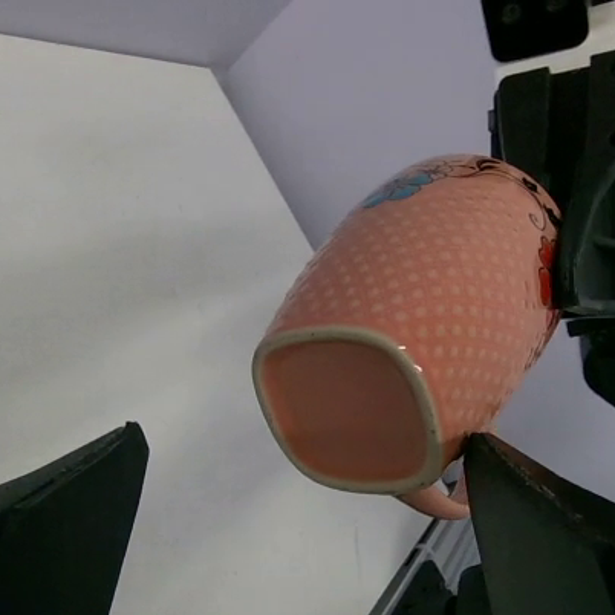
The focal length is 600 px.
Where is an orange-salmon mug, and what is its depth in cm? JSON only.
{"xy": [415, 320], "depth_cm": 13.0}
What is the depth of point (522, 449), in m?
0.855
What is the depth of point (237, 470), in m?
0.587
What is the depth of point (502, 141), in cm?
23.6
